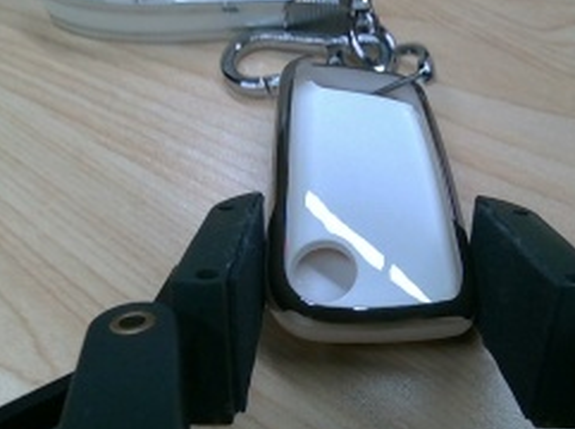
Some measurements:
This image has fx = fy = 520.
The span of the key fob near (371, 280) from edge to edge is 34 mm.
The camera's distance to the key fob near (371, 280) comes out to 86 mm.
